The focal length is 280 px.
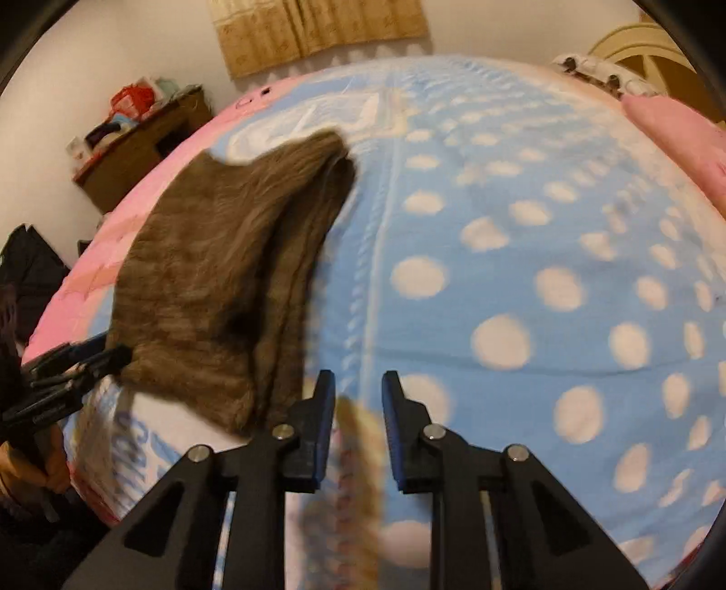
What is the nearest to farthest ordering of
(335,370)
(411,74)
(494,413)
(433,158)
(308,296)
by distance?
(494,413), (335,370), (308,296), (433,158), (411,74)

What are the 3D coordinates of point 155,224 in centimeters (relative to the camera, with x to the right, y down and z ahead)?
(-17.8, -7.8, 19.4)

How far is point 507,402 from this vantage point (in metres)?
0.11

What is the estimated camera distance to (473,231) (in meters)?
0.16

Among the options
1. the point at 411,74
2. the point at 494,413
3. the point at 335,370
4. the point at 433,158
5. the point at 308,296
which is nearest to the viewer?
the point at 494,413

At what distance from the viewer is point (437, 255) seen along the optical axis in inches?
6.27

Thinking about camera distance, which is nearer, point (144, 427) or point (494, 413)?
point (494, 413)

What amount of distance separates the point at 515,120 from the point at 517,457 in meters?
0.39

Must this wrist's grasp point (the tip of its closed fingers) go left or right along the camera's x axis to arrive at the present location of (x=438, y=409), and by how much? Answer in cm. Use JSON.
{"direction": "right", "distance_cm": 3.7}

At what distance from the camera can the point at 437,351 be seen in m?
0.13

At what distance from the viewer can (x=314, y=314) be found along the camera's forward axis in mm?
156

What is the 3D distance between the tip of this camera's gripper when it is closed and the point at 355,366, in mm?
12

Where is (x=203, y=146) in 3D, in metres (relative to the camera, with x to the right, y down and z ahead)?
(-0.326, -0.354, 0.458)

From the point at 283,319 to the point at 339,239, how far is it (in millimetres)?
73

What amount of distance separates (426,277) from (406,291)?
15 mm

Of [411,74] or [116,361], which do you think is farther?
[411,74]

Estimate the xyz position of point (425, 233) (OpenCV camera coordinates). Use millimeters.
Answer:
(45, -51, 172)

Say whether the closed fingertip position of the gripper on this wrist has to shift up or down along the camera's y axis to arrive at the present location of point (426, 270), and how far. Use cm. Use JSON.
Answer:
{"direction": "up", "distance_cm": 6.0}

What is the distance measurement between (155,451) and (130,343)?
82 mm

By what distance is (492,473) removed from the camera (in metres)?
0.06

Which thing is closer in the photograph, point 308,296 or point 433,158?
point 308,296

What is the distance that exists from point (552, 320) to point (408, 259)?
9.1 centimetres

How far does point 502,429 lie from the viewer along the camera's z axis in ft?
0.35

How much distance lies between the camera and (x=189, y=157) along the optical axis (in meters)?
0.44

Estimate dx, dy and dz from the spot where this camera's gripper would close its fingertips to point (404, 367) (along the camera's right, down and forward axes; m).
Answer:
(0.023, -0.010, 0.002)

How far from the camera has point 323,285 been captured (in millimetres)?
165

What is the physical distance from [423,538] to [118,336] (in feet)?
0.78
